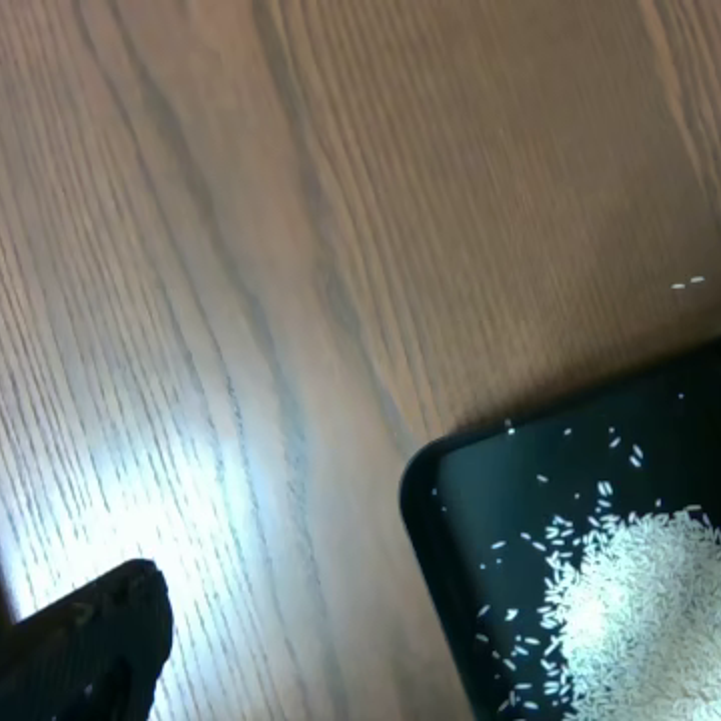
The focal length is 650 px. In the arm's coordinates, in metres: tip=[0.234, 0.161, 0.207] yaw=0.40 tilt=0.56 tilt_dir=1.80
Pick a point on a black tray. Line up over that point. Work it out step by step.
Black tray: at (713, 411)
Where the gripper would land: (397, 473)
Gap right in the image ≈ 0.157 m
Gap up in the image ≈ 0.031 m
Image right, in the arm's axes = (cos(yaw), sin(yaw)) = (cos(0.40), sin(0.40)) = (0.921, 0.389)
Image up, in the arm's axes = (-sin(yaw), cos(yaw)) = (-0.389, 0.921)
Move = gap right × image right + gap up × image up = 0.157 × (0.921, 0.389) + 0.031 × (-0.389, 0.921) = (0.133, 0.090) m
Target = tip + move = (0.234, 0.161) + (0.133, 0.090) = (0.367, 0.251) m
Distance to move = √(0.133² + 0.090²) = 0.161 m
Lined up to begin with (within 0.02 m)? 0.161 ≥ 0.02, so no
